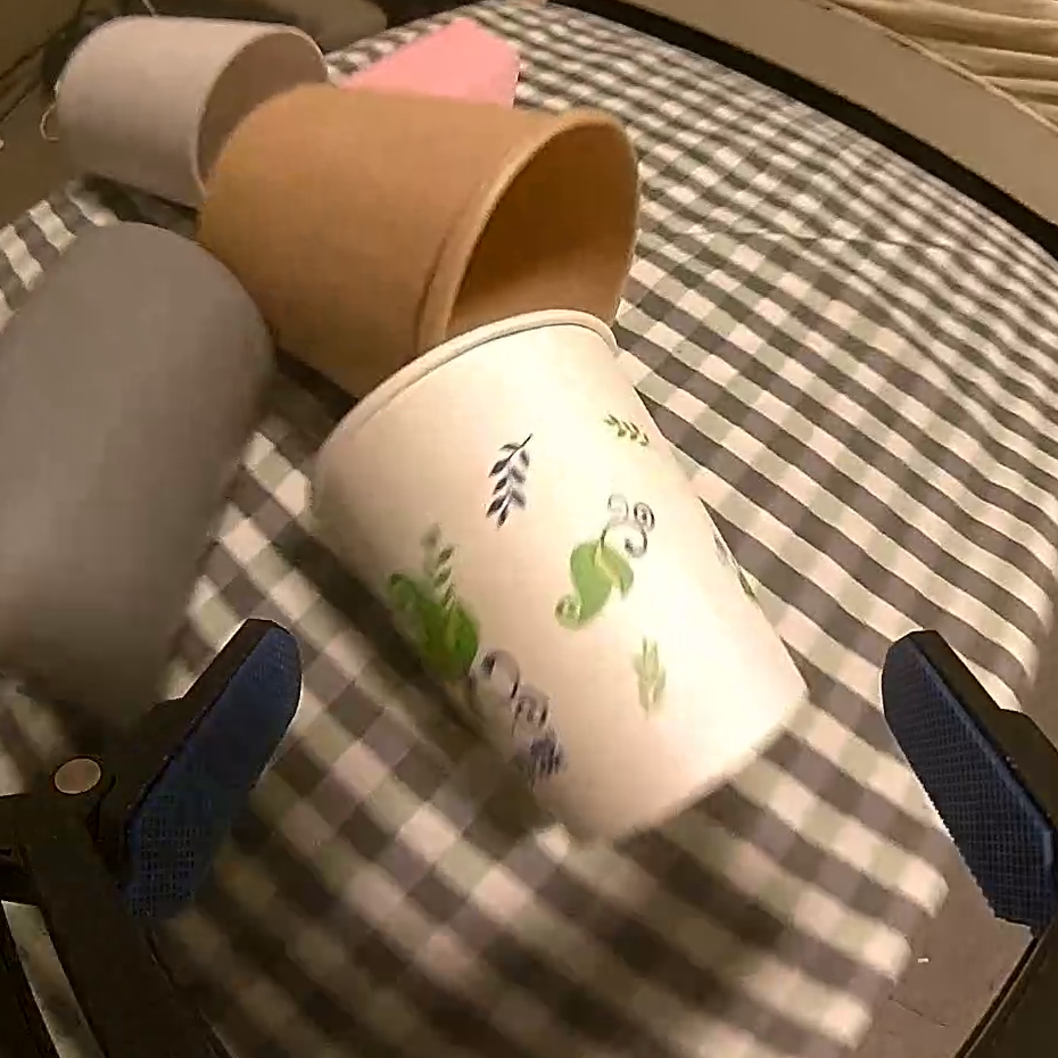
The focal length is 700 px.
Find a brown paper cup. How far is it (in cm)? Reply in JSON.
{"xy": [382, 224], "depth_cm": 12.8}
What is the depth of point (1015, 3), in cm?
73.7
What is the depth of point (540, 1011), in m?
0.106
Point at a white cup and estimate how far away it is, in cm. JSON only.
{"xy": [510, 496], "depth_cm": 10.7}
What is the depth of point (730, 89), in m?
0.335
